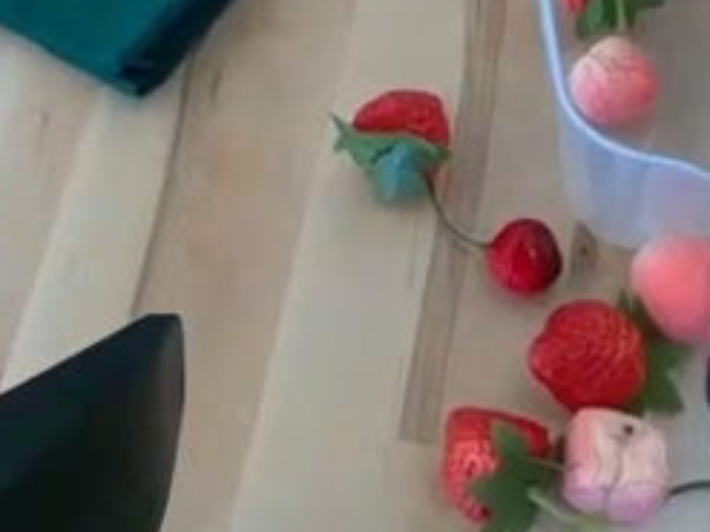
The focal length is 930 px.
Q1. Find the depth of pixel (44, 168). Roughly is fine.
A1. 13 in

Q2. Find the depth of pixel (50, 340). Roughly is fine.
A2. 12 in

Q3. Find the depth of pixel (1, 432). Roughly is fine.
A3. 3 in

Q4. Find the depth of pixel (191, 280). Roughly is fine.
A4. 12 in

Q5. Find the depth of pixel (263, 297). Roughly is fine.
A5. 12 in

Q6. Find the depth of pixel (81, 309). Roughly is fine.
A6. 12 in

